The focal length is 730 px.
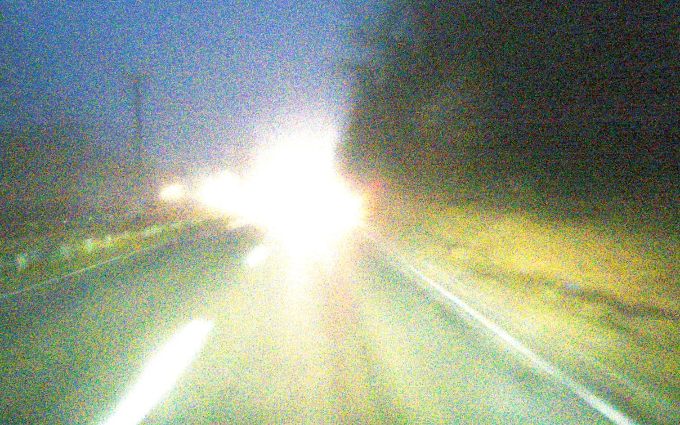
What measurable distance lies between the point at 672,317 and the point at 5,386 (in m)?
6.36

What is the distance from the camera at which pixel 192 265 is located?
50.3ft

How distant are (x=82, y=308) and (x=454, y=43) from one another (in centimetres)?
1948

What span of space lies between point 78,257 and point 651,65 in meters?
13.8

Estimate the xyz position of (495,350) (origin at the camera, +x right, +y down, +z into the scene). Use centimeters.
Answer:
(154, 130, 727)

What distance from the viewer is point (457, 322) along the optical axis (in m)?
8.70

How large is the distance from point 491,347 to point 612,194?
1183 cm

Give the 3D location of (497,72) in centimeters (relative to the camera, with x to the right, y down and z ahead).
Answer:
(590, -499, 2712)

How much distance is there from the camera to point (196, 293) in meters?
11.2

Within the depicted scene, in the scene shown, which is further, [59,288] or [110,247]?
[110,247]

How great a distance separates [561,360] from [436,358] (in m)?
1.19

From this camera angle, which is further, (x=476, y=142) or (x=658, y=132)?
(x=476, y=142)

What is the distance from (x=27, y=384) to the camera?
19.6 feet

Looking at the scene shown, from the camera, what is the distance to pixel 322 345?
7.31 m

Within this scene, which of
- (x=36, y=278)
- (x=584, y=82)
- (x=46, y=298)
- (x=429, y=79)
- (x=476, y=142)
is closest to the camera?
(x=46, y=298)

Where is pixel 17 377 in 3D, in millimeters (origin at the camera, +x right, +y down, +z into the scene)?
(-2771, 1353, 6240)

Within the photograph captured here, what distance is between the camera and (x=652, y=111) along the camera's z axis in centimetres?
1590

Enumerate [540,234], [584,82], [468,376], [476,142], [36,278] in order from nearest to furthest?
[468,376]
[36,278]
[540,234]
[584,82]
[476,142]

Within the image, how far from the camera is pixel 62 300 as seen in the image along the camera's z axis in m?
10.6

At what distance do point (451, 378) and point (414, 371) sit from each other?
326mm

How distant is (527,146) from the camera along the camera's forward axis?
2744 cm

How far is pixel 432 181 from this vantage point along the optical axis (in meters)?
42.3

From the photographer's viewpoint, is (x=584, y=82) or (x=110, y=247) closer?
(x=584, y=82)
